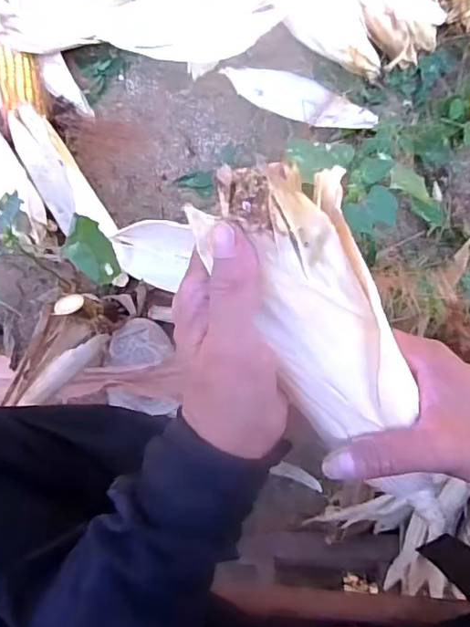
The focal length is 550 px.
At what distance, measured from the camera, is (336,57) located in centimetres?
63.0

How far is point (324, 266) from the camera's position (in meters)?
0.257

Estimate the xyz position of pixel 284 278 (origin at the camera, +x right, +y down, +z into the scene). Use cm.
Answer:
(2.2, -1.6, 25.3)

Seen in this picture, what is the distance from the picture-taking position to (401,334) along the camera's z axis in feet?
1.044

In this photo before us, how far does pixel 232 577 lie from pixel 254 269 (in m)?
0.431

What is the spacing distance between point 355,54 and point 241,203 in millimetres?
472

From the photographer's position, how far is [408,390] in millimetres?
299

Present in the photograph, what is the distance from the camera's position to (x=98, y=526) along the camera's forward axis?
281mm

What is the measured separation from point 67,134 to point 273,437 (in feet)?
1.676

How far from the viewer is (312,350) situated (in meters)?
0.269

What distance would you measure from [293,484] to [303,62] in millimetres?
491

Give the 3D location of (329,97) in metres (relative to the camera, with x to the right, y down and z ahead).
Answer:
(0.104, -0.243, 0.619)

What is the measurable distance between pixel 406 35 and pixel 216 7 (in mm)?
214

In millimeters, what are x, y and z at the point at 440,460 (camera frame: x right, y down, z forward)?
(100, 72, 278)

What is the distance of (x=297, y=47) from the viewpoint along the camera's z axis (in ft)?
2.139

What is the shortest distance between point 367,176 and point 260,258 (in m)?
0.258

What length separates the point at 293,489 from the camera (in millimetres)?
630

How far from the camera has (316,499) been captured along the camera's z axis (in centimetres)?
62.4
